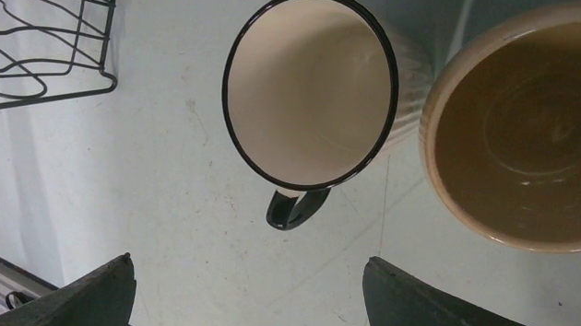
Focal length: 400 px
Question: In which lateral direction, left or right, does the tan cup at pixel (529, 122) sit relative to the gripper?
Answer: right

Question: How much approach distance remains between the fingertips and the tan cup at pixel (529, 122) in mm? Leave out the unit.
Answer: 91

